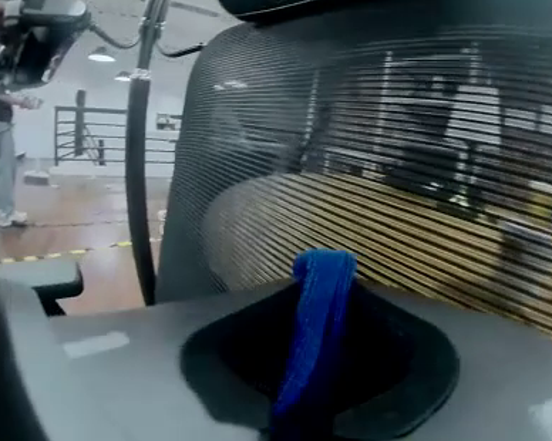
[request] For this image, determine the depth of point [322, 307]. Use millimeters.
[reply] 91
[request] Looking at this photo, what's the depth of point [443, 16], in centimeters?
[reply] 6.4
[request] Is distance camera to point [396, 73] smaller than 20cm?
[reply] Yes.
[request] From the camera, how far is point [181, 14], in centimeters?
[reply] 262.4
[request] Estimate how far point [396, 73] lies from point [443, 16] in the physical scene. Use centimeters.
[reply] 5.0
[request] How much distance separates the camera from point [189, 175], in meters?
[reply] 0.254
